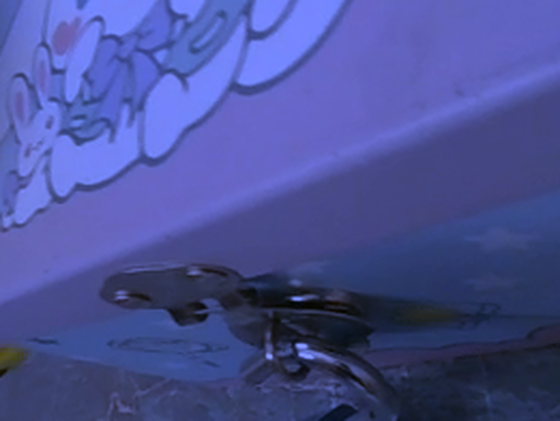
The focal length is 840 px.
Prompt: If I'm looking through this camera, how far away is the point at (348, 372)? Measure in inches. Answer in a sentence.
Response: The point at (348, 372) sits about 4.3 inches away.

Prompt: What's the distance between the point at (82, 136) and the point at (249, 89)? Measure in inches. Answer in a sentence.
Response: I get 1.5 inches.

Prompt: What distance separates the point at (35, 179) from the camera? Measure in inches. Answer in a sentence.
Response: It's about 4.6 inches away.

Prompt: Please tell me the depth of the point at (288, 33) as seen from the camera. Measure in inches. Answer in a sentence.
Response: Its depth is about 3.0 inches.

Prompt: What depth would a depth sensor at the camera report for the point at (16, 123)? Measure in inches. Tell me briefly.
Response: Around 5.1 inches.

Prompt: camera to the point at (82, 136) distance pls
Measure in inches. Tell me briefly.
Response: About 4.3 inches.

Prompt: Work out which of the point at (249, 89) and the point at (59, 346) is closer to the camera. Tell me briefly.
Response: Going with the point at (249, 89).

